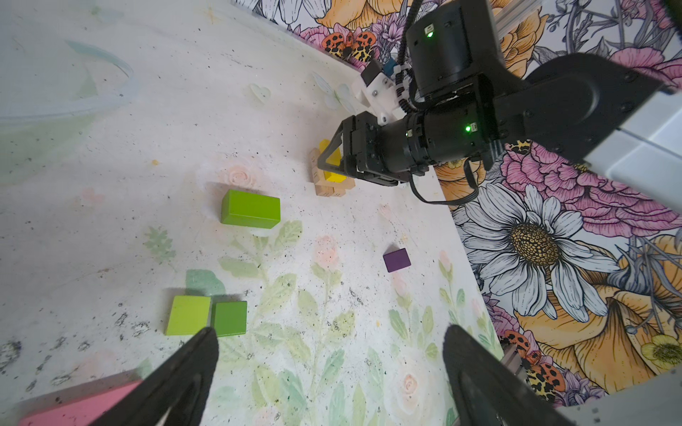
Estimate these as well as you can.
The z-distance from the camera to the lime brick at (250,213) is 10.5 in.
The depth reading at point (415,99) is 10.2 in.
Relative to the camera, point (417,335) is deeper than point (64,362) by 9.1 in.
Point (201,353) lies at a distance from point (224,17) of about 18.8 in.
